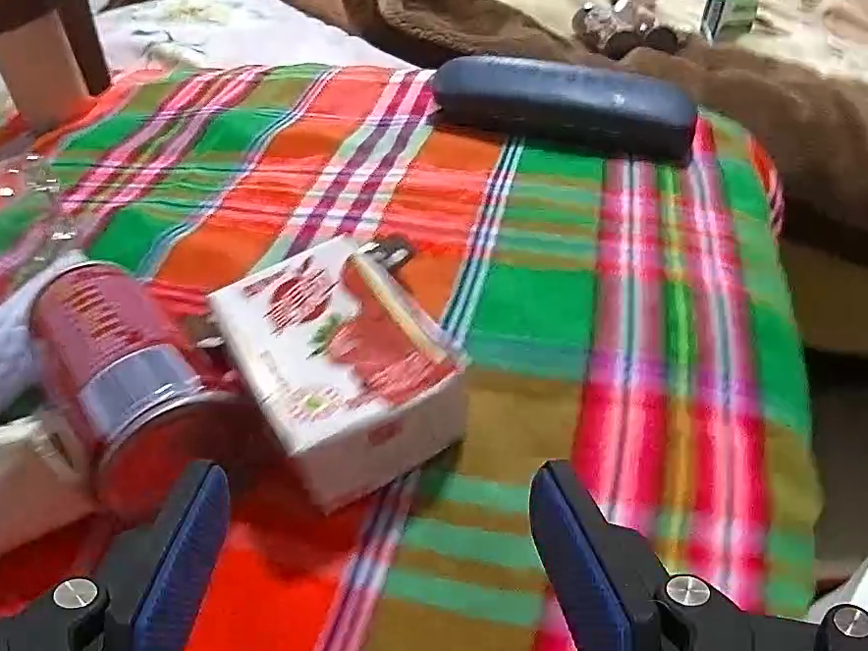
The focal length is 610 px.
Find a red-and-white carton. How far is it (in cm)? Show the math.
Location: (350, 360)
Edges: (259, 410), (430, 319)
Size in pixels = √((430 - 259)² + (410 - 319)²) = 194 px
Physical size ≈ 5.3 cm
Distance = focal length × physical size / size in pixels = 610 × 5.3 / 194 = 16.7 cm
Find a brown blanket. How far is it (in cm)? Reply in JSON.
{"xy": [782, 46], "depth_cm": 57.2}
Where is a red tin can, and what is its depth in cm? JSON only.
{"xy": [134, 370], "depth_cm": 14.9}
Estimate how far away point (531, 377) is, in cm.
19.2
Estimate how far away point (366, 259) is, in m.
0.19
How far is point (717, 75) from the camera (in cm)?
47.4
